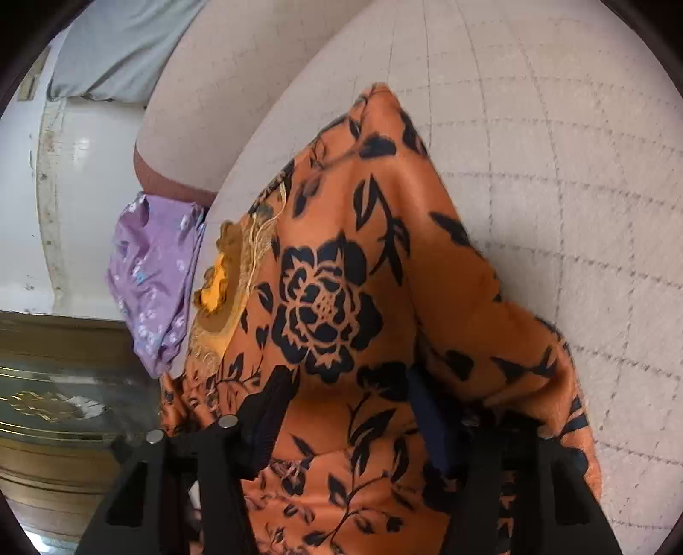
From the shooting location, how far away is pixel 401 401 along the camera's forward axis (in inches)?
4.16

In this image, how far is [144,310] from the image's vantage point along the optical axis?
0.42 metres

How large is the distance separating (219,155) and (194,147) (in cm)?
4.8

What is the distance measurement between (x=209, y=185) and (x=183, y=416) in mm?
392

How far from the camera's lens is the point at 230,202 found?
331 mm

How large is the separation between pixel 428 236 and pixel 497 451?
0.238 feet

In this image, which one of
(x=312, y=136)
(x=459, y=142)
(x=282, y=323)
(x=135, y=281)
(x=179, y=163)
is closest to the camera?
(x=459, y=142)

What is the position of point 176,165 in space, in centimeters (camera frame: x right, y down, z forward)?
(-29.3, -23.3, 34.0)

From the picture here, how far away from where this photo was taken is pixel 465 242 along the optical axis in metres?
0.08

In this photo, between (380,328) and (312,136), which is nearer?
(380,328)

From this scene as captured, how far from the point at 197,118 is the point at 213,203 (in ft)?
0.54

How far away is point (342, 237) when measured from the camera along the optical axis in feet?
0.38

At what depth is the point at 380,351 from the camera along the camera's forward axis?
0.358 ft

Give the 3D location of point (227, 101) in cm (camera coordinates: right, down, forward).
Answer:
(-17.6, -29.6, 27.8)

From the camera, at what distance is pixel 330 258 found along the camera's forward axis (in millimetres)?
122

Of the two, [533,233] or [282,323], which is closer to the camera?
[533,233]

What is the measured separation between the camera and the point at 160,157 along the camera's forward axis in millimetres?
324

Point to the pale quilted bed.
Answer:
[555,171]
